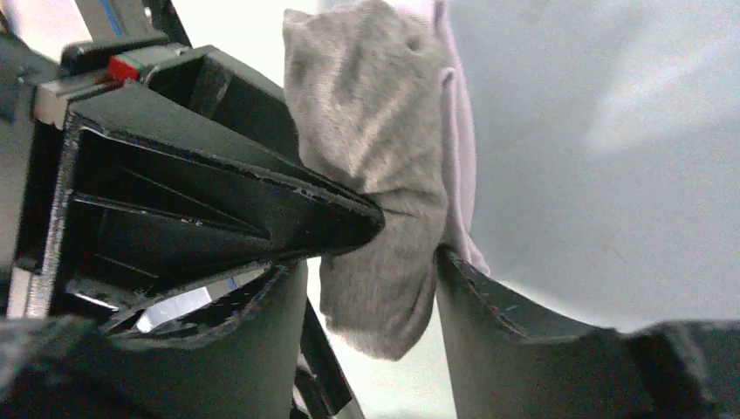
For the fingertips to be even with the grey cloth at (366, 58), the arm must advance 2.3 cm.
